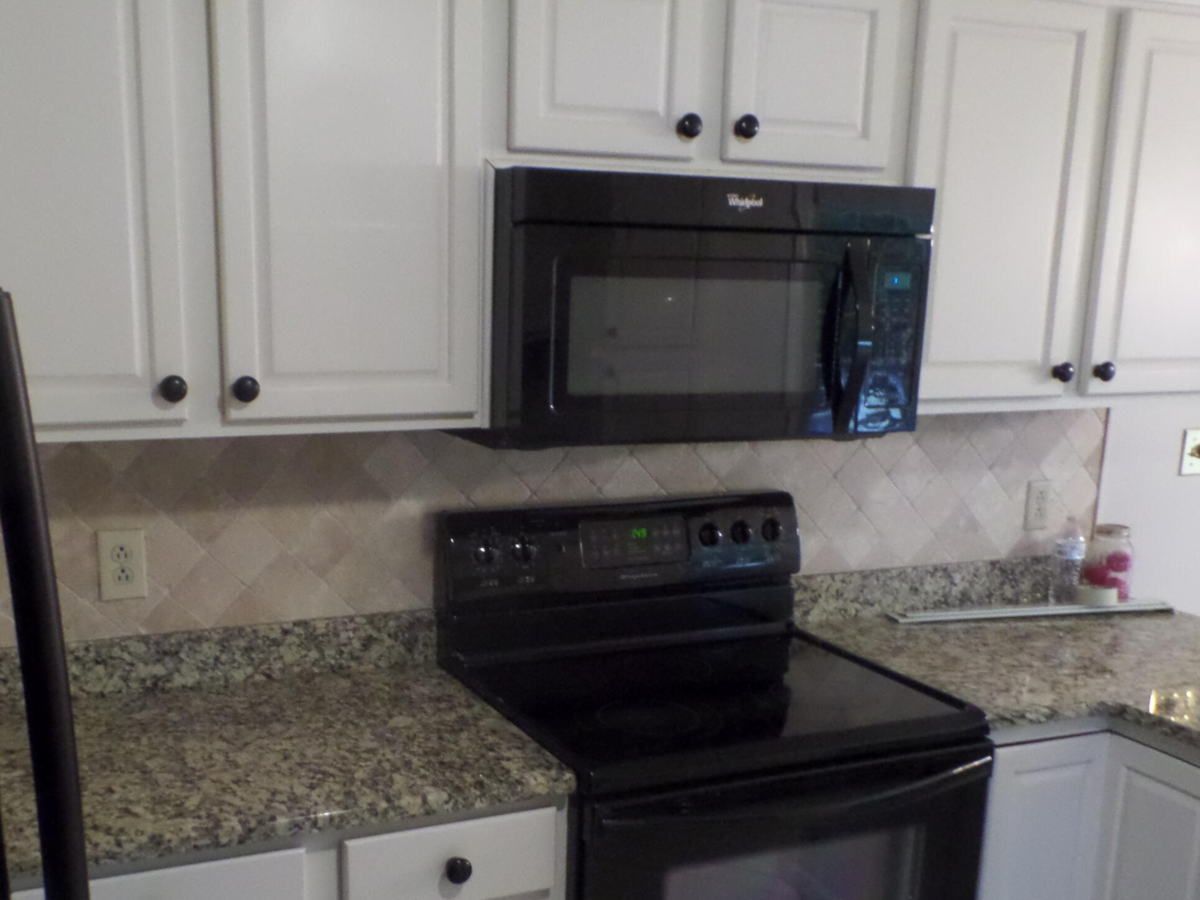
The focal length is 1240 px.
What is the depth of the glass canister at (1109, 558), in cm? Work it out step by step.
Edges: (1122, 523), (1116, 600)
Physical size ≈ 18.2 cm
Apparent size = sqrt((1122 - 1116)^2 + (600 - 523)^2) = 77 px
Distance from the camera = focal length * physical size / apparent size = 1240 * 18.2 / 77 = 293.1 cm
